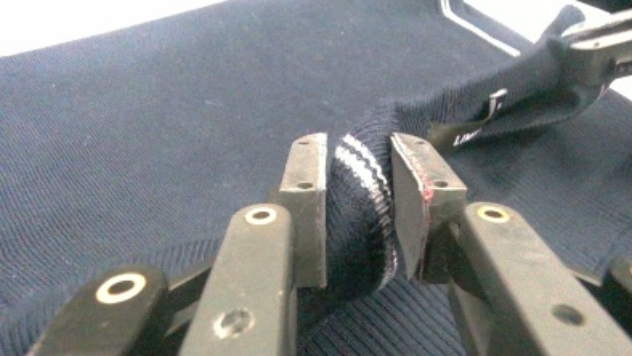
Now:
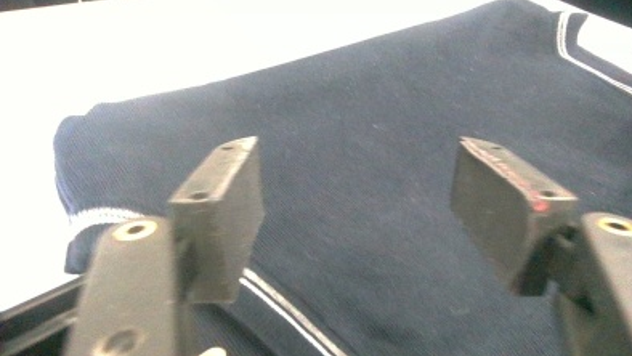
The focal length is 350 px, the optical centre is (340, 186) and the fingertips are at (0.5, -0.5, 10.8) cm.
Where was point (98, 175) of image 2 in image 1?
out of view
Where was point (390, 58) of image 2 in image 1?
[239, 24]
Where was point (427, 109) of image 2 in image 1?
[276, 80]
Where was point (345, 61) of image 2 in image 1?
[179, 29]
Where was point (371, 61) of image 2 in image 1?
[213, 28]
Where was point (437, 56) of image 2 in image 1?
[300, 20]
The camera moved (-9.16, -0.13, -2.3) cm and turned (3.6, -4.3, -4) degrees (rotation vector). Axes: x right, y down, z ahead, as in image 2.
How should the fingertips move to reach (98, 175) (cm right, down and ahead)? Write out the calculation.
Same point in image 1: out of view, so can't triangulate
Estimated depth ≈ 18.0 cm
Right of the camera ≈ -12.6 cm
Down from the camera ≈ -0.6 cm
From the fingertips = (right, down, depth) - fingertips = (-12.6, -0.6, 18.0) - (0.5, -0.5, 10.8) = (-13.1, -0.1, 7.2) cm
If I closed now, would that point be between the fingertips? no
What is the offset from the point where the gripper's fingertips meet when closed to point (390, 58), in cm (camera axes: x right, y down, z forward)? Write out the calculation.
Same point in image 1: (239, 24)
Lens distortion: small
Corrected for the turn = (239, 24) rotated by (-3.6, 4.3, 4) degrees = (279, 47)
Parallax in x = 279 - 390 = -111 px
Pixels from centre = 279 - 340 = -61 px
Depth = (focal length * move right - pixels from centre * move ahead) / parallax = (350 * (-9.16) - (-61) * (-2.3)) / (-111) = (-3206 - 140.3) / (-111) = -3346.3 / (-111) = 30.1 cm
Right of the camera = (x - centre x) * depth / focal length = (390 - 340) * 30.1 / 350 = 4.3 cm
Down from the camera = (y - centre y) * depth / focal length = (58 - 186) * 30.1 / 350 = -11.0 cm
From the fingertips = (right, down, depth) - fingertips = (4.3, -11.0, 30.1) - (0.5, -0.5, 10.8) = (3.8, -10.5, 19.3) cm
If I closed now, would that point be between the fingertips? no
